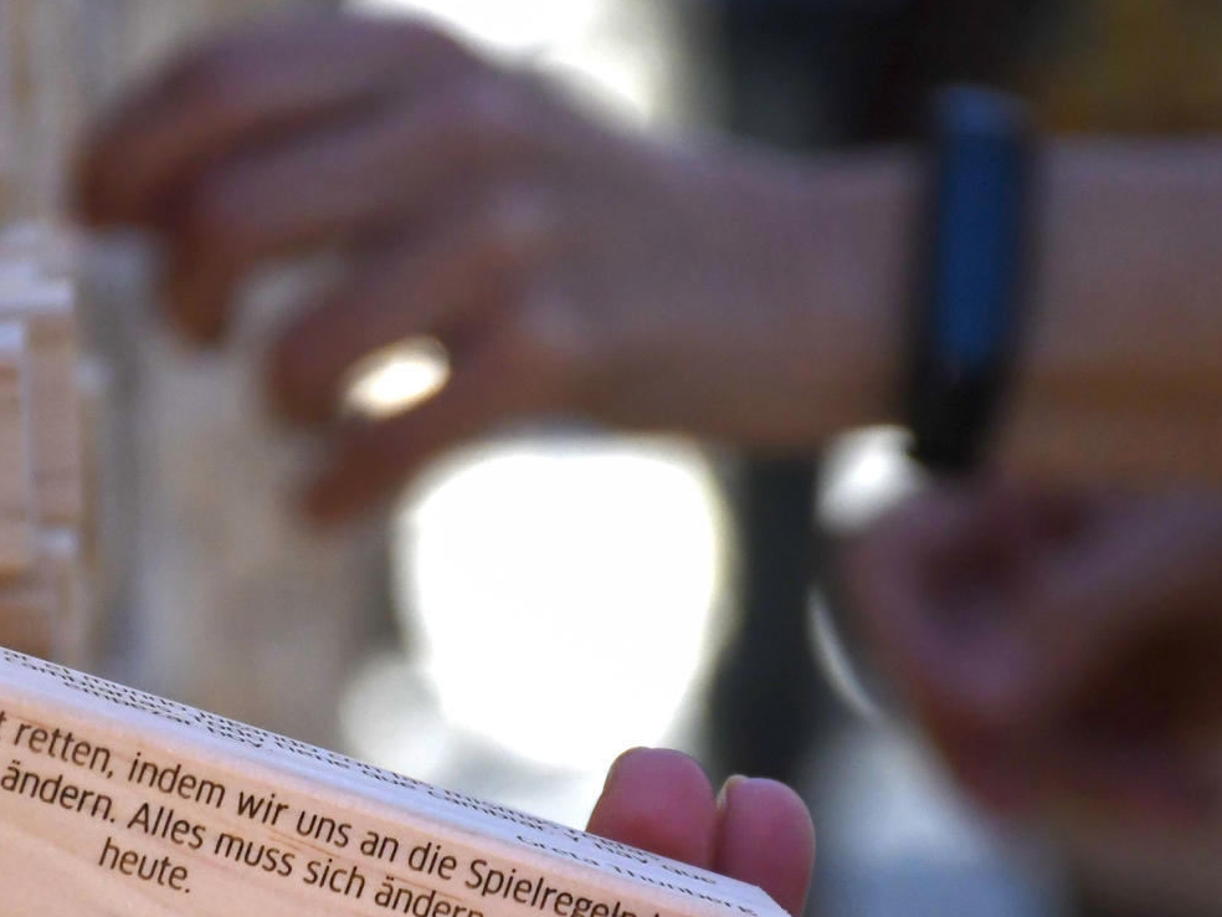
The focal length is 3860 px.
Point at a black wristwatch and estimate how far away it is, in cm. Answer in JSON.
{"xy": [968, 275], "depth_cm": 63.3}
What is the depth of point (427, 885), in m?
0.326
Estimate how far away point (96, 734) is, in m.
0.322
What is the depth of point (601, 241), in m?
0.625
